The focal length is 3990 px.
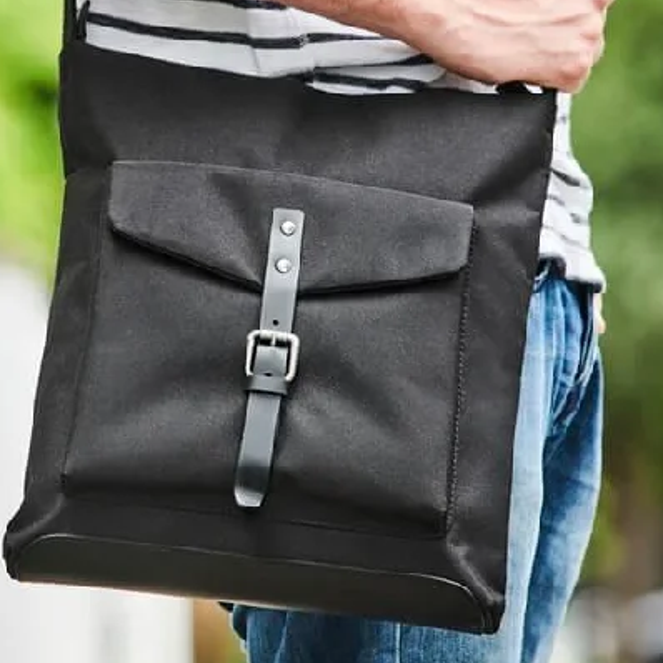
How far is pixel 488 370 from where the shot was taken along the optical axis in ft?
8.82

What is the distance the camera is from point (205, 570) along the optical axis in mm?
2621

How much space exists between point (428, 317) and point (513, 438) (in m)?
0.10

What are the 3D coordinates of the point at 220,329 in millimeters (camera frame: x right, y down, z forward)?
(-74, -2, 2673)

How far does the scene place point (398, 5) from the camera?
272 centimetres

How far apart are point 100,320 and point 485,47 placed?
0.33 m

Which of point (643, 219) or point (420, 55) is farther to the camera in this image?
point (643, 219)

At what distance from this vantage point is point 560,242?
291 cm

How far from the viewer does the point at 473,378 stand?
2.68 meters

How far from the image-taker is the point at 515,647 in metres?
2.87

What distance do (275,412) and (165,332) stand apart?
12cm

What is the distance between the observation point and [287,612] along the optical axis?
2.98 m

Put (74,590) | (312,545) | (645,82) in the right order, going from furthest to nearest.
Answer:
(645,82) > (74,590) > (312,545)

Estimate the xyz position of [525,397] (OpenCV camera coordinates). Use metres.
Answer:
(0.14, 0.05, 2.82)

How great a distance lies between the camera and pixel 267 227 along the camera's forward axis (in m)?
2.70

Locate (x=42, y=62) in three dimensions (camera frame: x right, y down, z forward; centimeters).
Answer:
(-192, -179, 2647)

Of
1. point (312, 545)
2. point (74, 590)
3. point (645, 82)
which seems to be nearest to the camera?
point (312, 545)

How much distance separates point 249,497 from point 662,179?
19.3 metres

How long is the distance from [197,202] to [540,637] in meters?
0.55

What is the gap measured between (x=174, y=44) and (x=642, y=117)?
18.9m

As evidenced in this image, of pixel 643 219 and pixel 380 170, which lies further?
pixel 643 219

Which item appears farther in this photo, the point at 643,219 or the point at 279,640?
the point at 643,219

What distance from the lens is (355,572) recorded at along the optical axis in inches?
103
